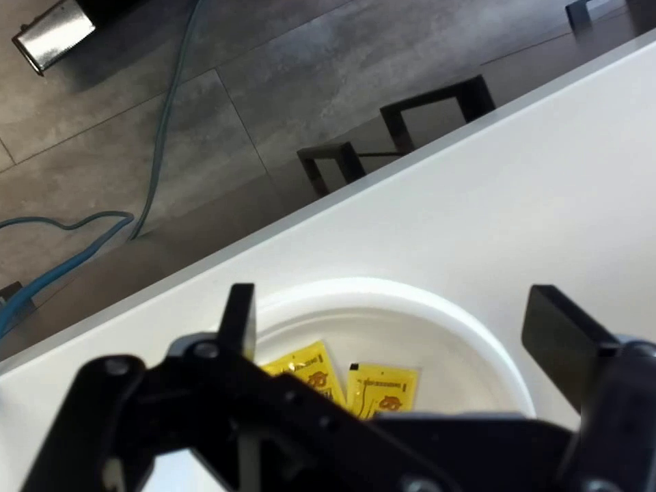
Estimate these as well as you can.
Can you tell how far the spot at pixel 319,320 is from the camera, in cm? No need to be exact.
26 cm.
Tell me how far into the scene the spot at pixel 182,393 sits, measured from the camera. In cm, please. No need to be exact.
11 cm.
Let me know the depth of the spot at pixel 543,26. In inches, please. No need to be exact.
46 in.
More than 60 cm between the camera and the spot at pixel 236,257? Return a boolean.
False
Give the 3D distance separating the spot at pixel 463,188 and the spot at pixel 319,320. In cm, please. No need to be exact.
10 cm.
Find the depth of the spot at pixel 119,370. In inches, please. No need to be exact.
4 in.
